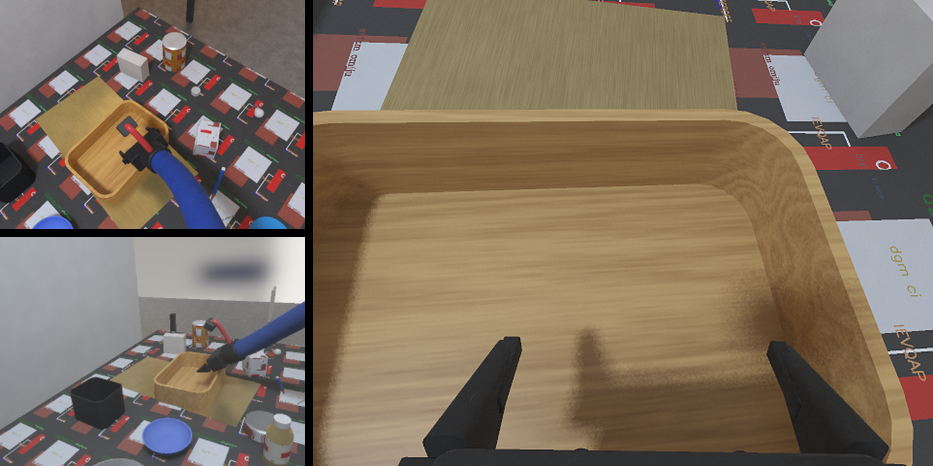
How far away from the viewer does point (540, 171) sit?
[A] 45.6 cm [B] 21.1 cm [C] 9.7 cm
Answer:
B
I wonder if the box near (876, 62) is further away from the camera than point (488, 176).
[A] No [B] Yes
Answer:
B
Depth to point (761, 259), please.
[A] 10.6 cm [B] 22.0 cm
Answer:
B
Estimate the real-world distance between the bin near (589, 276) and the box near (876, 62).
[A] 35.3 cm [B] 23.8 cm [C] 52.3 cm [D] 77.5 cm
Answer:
B
